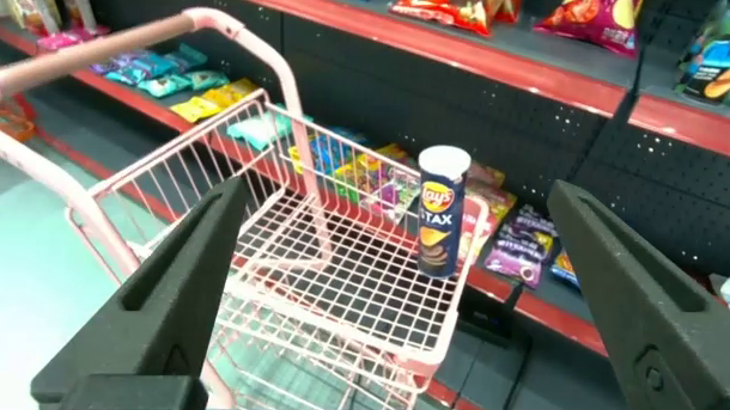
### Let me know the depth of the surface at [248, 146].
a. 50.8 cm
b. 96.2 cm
b

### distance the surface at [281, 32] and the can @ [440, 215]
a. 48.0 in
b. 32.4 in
b

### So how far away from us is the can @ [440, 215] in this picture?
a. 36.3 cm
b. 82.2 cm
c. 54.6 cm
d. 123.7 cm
c

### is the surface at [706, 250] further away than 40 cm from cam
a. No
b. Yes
b

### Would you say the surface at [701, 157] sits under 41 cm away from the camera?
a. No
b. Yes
a

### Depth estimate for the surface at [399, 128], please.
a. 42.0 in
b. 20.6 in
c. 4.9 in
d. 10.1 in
a

